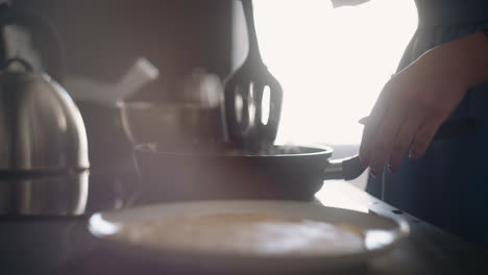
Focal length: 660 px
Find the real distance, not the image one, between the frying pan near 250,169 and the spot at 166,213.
5.2 inches
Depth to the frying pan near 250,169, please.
31.3 inches
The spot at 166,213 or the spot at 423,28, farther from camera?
the spot at 423,28
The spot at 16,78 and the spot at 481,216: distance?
31.0 inches
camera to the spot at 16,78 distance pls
44.1 inches
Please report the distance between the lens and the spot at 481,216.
38.8 inches
